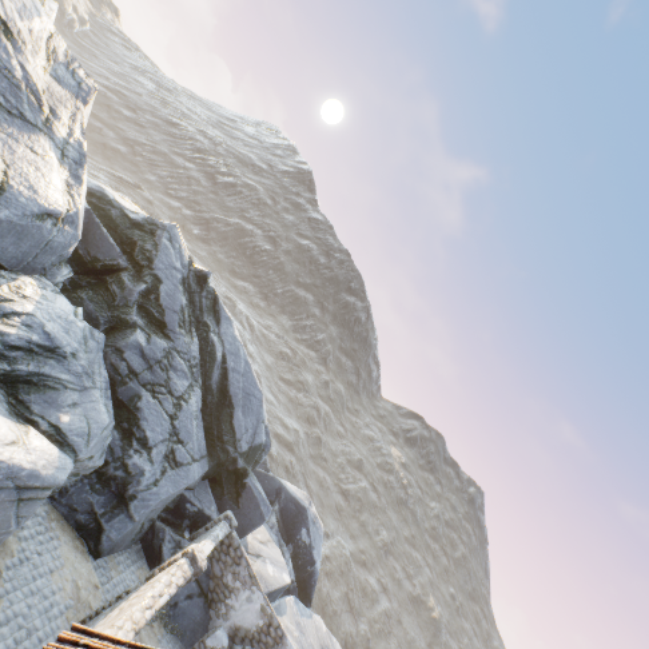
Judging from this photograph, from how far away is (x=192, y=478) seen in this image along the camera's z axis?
16.1 meters

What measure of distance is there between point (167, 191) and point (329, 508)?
60585mm

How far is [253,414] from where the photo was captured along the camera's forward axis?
2182 centimetres

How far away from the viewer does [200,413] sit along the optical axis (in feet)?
58.2

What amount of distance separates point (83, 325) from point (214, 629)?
39.9 feet

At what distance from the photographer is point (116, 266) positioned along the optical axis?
55.0ft

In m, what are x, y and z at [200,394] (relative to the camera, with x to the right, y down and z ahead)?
(-5.25, 2.90, 18.11)

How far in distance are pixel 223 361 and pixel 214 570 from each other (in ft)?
27.8

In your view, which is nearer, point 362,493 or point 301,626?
point 301,626

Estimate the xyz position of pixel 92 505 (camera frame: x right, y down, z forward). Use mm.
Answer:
(-7157, 5516, 13373)

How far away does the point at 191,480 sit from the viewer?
52.6 feet

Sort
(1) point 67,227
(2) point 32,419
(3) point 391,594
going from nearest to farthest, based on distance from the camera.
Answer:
(2) point 32,419 → (1) point 67,227 → (3) point 391,594

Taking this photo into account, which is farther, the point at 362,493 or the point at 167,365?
the point at 362,493

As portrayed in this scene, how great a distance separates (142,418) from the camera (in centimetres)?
1472

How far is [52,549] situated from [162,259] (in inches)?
423

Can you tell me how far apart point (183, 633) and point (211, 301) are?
13.2 metres

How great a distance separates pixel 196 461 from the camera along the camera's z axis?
54.9 feet

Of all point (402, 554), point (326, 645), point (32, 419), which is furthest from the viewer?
point (402, 554)

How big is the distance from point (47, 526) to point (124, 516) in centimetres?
224

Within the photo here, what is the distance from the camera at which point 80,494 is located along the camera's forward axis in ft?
43.3

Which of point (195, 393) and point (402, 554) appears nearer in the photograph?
point (195, 393)

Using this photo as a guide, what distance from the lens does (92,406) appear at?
11.6 m

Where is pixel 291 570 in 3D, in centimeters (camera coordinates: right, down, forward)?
(-184, 1325, 2398)
